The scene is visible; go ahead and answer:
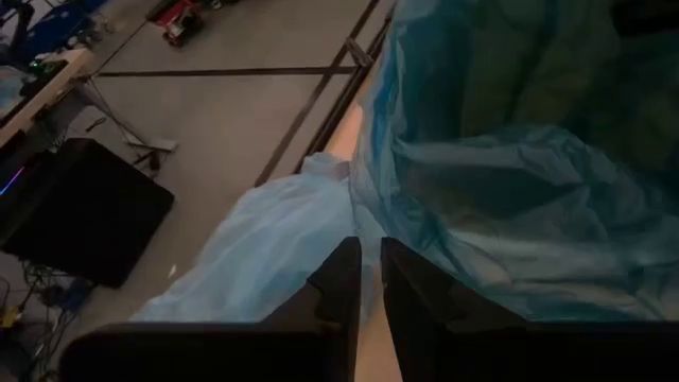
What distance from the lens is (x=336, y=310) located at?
0.205ft

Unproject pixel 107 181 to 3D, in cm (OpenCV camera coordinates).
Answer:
(-127.2, -6.6, 184.8)

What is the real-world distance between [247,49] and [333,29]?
2.771 ft

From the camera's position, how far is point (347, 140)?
0.61 m

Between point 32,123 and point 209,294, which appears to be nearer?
point 209,294

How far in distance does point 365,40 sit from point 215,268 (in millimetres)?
2282

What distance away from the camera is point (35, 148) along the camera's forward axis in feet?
6.77

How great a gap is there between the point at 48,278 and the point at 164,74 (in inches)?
85.61

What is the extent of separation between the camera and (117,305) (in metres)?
1.88

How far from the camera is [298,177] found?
469 mm

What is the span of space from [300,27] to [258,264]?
2.85 meters

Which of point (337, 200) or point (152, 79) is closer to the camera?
point (337, 200)

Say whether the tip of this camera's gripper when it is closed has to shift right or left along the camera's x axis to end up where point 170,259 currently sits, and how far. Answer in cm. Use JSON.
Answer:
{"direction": "left", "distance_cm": 97.4}

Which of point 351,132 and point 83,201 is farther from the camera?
point 83,201

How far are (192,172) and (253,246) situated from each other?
84.45 inches

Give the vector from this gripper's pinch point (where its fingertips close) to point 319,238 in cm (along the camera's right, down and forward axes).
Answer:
(-3.1, 2.3, 22.2)

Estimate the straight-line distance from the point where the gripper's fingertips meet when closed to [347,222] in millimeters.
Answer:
219

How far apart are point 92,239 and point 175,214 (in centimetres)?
44.1

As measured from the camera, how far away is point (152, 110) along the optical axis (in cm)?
305.3

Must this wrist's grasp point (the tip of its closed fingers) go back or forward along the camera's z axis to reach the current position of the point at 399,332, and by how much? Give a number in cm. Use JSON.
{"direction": "back", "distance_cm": 2.4}

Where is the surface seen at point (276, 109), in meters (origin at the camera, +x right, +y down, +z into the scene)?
(-0.441, -0.567, 2.309)

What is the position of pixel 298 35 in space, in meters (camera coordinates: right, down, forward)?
(-0.347, -1.271, 2.741)

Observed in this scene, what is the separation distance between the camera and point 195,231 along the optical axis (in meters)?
1.96

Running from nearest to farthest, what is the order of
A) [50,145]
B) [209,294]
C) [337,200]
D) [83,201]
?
[337,200], [209,294], [83,201], [50,145]

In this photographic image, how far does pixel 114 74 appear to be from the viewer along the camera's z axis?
3.95 meters

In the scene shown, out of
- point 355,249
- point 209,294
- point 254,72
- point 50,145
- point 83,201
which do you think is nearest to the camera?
point 355,249

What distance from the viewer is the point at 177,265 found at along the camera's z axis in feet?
6.12
